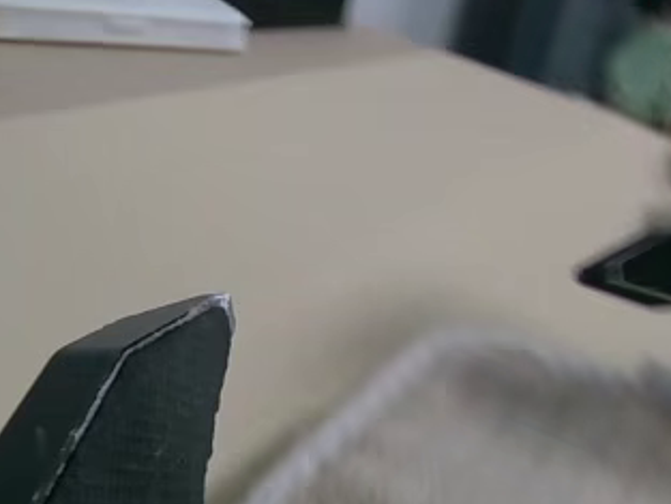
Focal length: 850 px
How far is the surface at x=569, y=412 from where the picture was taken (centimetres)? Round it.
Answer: 22 centimetres
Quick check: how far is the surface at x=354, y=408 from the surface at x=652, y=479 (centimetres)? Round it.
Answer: 8 centimetres
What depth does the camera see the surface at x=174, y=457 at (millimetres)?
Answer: 86 millimetres
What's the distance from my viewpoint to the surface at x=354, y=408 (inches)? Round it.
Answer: 8 inches
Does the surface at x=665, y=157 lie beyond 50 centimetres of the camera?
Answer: Yes
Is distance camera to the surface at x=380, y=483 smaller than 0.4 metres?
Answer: Yes
